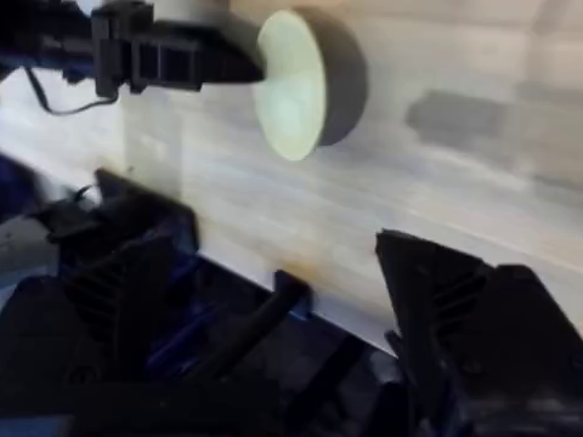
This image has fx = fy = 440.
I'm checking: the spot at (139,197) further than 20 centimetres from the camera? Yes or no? yes
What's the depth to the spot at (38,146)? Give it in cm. The spot at (38,146) has a depth from the camera of 73.9 centimetres.
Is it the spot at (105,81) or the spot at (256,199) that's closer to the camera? The spot at (105,81) and the spot at (256,199) differ in depth, and the closer of them is the spot at (105,81).
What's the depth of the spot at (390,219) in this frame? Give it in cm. The spot at (390,219) is at a depth of 37.9 centimetres.
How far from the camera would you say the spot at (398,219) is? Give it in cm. The distance between the camera and the spot at (398,219) comes out to 37.4 centimetres.
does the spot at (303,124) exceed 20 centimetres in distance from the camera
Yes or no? yes
